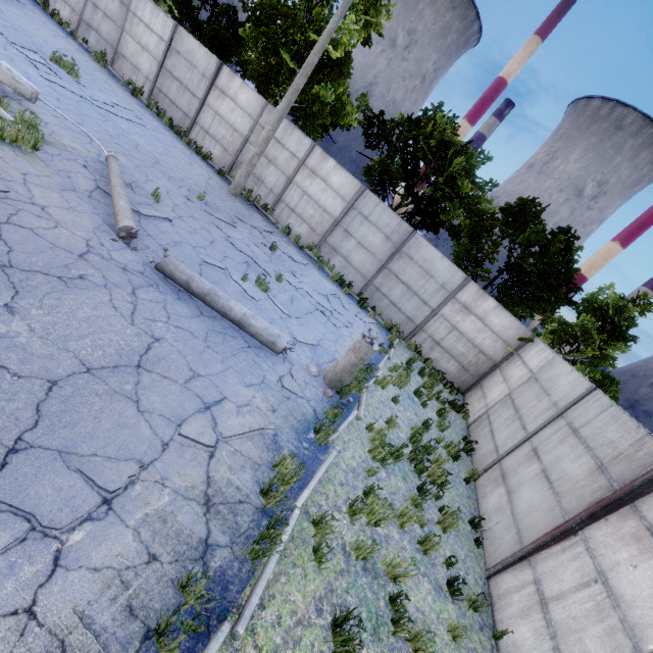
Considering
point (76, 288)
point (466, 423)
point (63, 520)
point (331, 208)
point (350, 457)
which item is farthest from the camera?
point (331, 208)

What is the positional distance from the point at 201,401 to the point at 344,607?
3197 millimetres

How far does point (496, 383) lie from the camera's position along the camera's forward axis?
486 inches

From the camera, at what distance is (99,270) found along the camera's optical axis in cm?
546

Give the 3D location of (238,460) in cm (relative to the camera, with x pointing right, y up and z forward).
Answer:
(-121, -184, 448)

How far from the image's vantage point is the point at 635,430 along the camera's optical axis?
18.8 ft

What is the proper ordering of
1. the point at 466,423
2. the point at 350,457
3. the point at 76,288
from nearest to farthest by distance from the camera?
the point at 76,288, the point at 350,457, the point at 466,423

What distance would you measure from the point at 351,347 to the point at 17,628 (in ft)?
19.0

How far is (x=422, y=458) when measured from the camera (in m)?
7.14

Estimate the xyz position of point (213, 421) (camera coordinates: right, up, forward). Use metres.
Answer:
(-1.62, -1.37, 4.70)

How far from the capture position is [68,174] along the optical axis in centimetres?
700

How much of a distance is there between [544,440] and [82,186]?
38.5ft

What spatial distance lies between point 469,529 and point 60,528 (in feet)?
23.5

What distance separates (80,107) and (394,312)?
1308 centimetres

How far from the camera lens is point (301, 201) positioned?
14836 millimetres

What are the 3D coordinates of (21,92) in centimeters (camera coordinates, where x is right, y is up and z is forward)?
(-735, 565, 788)

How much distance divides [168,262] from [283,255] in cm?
636

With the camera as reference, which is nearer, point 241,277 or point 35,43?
point 241,277

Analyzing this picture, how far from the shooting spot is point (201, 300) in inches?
259

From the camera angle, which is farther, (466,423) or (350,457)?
(466,423)

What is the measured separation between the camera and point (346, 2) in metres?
11.2

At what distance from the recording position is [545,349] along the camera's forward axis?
36.9 feet

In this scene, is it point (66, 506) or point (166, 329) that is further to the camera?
point (166, 329)
